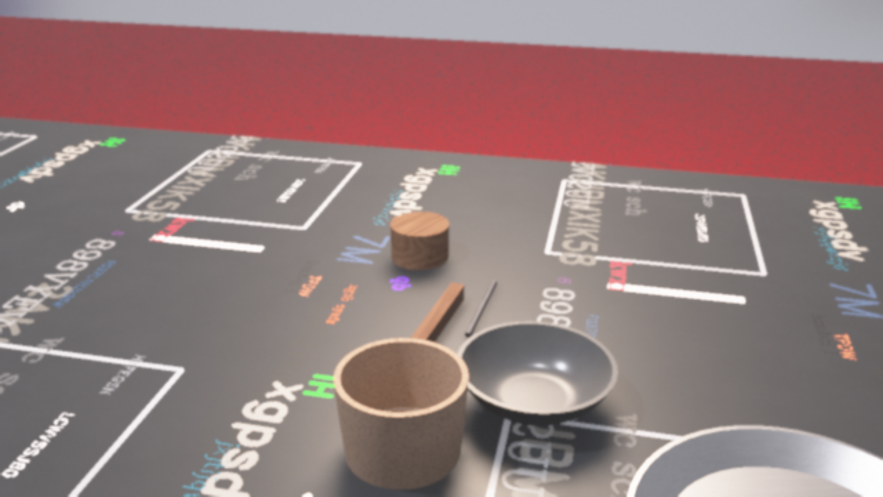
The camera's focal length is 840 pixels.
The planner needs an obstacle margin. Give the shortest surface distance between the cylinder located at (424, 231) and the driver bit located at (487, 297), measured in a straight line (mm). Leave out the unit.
50

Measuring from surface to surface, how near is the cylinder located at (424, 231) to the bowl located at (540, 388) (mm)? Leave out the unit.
136

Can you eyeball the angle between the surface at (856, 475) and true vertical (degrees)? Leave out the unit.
55

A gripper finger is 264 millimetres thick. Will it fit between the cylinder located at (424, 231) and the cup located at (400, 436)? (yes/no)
no

